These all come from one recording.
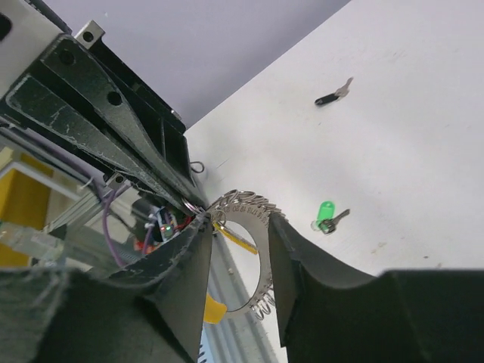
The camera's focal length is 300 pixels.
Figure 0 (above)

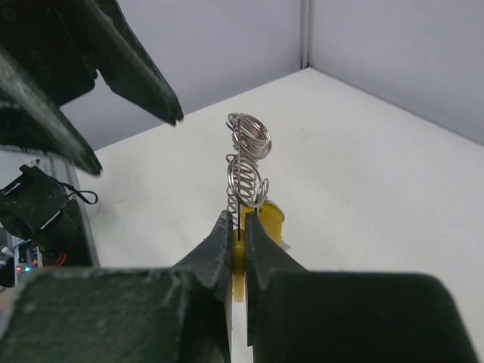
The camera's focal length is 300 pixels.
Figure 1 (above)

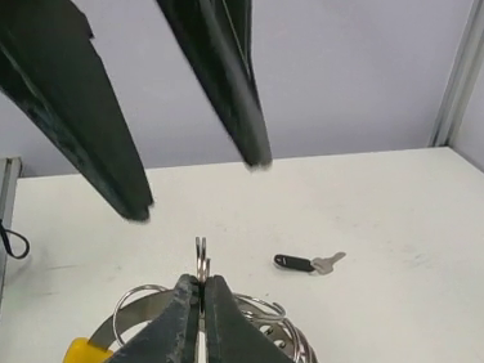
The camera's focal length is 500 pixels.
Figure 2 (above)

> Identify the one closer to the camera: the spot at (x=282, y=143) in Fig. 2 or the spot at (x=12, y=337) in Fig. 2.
spot at (x=12, y=337) in Fig. 2
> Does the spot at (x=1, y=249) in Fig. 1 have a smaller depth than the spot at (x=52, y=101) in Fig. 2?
No
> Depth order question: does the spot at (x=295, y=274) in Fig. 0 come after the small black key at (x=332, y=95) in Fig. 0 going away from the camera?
No
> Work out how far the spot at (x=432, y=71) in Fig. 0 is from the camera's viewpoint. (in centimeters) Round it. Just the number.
51
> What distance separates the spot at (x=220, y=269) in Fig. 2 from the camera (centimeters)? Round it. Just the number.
56
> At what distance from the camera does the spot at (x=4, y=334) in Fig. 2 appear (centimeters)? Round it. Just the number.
45
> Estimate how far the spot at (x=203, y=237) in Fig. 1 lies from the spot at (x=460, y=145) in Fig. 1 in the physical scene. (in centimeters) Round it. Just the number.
52
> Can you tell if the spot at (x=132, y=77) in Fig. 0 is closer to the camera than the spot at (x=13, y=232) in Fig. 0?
Yes
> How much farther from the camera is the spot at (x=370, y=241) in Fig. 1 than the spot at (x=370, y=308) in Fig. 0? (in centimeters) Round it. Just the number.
39
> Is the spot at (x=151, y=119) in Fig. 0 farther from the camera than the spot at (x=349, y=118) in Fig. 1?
No
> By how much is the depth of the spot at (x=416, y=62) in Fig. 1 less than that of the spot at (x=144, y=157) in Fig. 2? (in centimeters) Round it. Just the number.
17
